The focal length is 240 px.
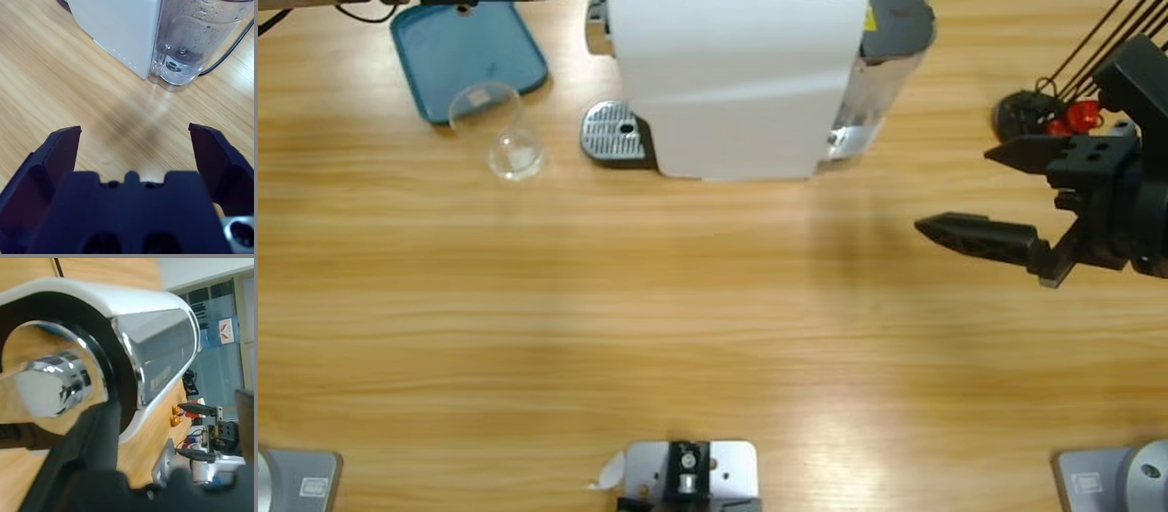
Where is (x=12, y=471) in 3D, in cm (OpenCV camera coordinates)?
(-13.1, 10.2, 29.5)

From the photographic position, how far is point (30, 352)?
14.2 centimetres

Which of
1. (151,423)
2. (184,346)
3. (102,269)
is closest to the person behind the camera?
(184,346)

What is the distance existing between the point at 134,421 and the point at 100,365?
0.038 m

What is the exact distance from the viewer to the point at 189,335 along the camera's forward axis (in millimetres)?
237

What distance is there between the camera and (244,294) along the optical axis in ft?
7.051

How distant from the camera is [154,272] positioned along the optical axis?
888 millimetres

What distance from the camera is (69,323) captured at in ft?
0.440

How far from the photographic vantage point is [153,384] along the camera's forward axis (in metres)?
0.145

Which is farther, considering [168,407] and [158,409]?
[168,407]

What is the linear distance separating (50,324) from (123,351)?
3.7cm

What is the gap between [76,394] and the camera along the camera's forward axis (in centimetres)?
12.7

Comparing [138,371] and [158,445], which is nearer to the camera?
[138,371]

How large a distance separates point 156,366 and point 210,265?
7.112 feet

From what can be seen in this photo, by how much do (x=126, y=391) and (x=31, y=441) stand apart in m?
0.087

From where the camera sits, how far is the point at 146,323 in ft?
0.506

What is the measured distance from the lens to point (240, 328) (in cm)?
222.8

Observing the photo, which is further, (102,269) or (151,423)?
(151,423)

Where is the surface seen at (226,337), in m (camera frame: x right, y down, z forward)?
(0.963, -0.469, 2.307)

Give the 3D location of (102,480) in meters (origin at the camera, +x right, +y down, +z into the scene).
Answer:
(-0.006, 0.023, 0.056)

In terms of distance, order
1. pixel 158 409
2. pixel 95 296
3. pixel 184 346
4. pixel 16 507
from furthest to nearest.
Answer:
1. pixel 158 409
2. pixel 16 507
3. pixel 184 346
4. pixel 95 296

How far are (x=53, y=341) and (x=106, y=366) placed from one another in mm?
28
